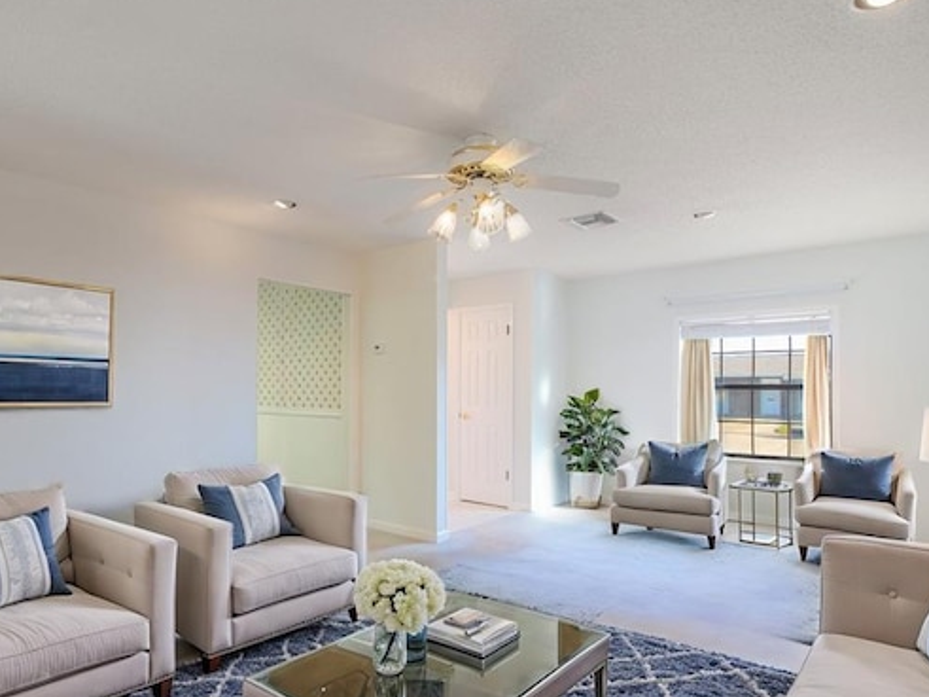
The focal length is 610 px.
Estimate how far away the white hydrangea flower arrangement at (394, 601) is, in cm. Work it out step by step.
Edge pixels: (353, 596), (447, 596)
Real size ≈ 29.0 cm
Size in the image = 447 - 353 = 94 px
Depth = focal length × real size / size in the image = 610 × 29.0 / 94 = 188.2 cm
